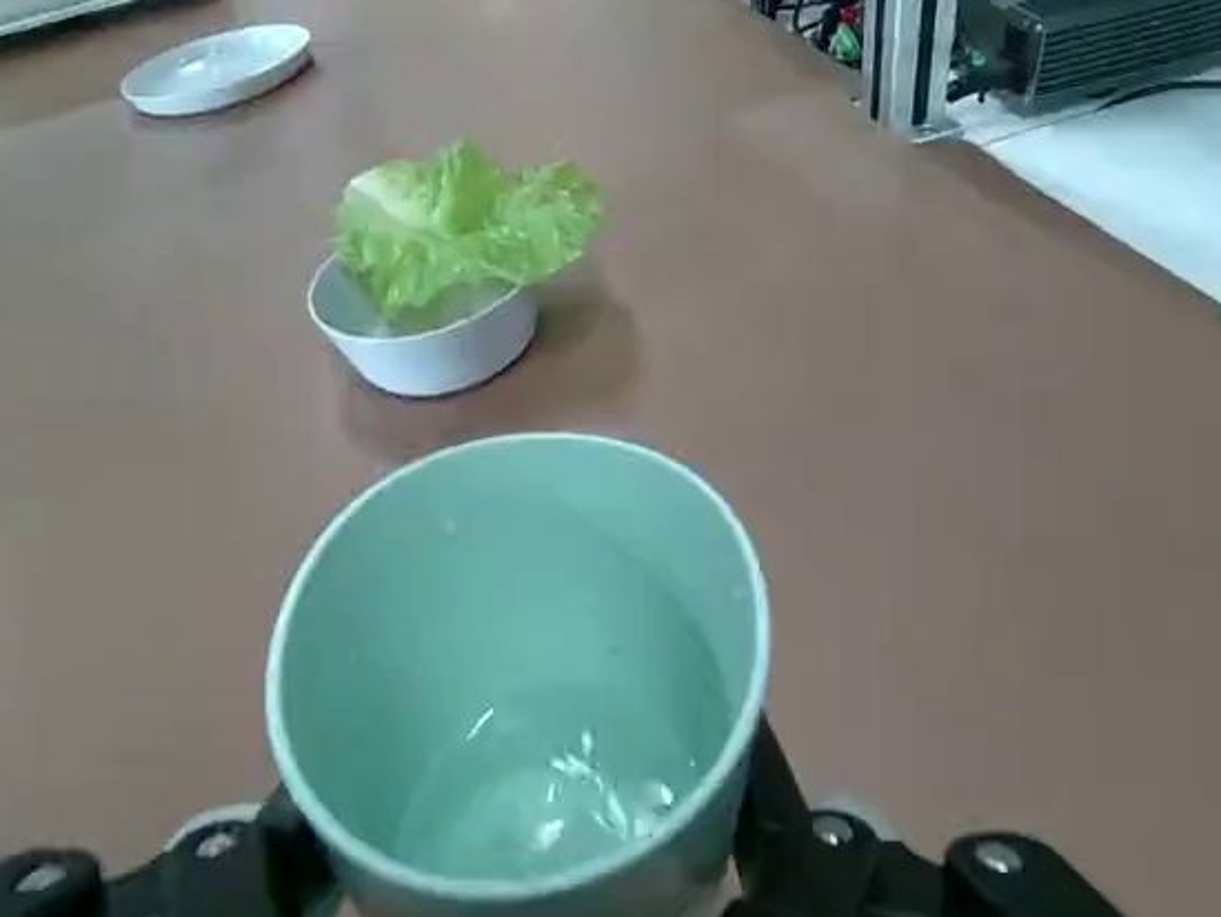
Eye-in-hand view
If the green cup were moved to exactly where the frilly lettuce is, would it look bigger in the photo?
no
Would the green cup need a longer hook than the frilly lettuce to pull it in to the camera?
no
